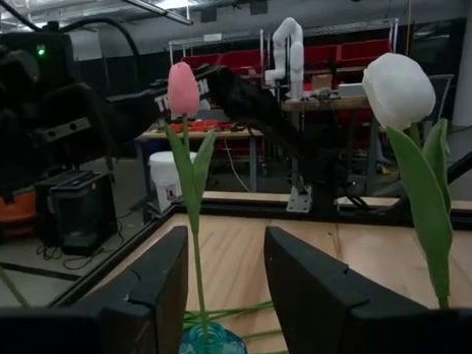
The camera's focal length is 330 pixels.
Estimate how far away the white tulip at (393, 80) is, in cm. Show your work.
Physical size ≈ 4.4 cm
Endpoints: (381, 56), (415, 123)
Size in the image = √((415 − 381)² + (123 − 56)²) = 75 px
Depth = focal length × physical size / size in the image = 330 × 4.4 / 75 = 19.4 cm
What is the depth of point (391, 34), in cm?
379.5
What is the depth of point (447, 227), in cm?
18.2
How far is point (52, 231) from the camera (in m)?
2.60
